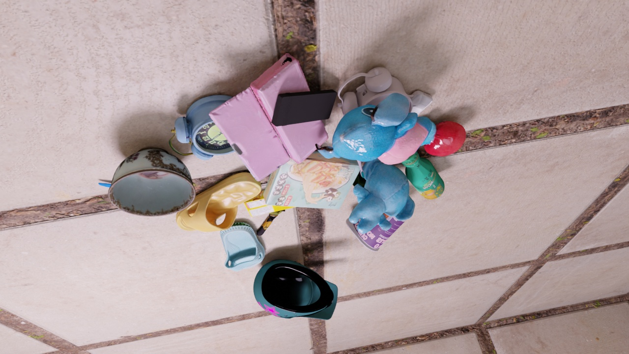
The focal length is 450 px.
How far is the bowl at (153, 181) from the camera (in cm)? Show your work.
Edge pixels: (99, 184), (193, 184)
Physical size ≈ 18.6 cm
Size in the image = 193 - 99 = 94 px
Depth = focal length * physical size / size in the image = 450 * 18.6 / 94 = 89.0 cm
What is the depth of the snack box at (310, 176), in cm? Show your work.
Edge pixels: (268, 177), (353, 182)
Physical size ≈ 19.5 cm
Size in the image = sqrt((353 - 268)^2 + (182 - 177)^2) = 85 px
Depth = focal length * physical size / size in the image = 450 * 19.5 / 85 = 103.2 cm
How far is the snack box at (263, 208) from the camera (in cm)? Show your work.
Edge pixels: (250, 215), (292, 206)
Physical size ≈ 10.7 cm
Size in the image = sqrt((292 - 250)^2 + (215 - 206)^2) = 43 px
Depth = focal length * physical size / size in the image = 450 * 10.7 / 43 = 112.0 cm
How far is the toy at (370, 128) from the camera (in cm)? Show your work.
Edge pixels: (325, 157), (409, 100)
Physical size ≈ 18.9 cm
Size in the image = sqrt((409 - 325)^2 + (157 - 100)^2) = 102 px
Depth = focal length * physical size / size in the image = 450 * 18.9 / 102 = 83.4 cm
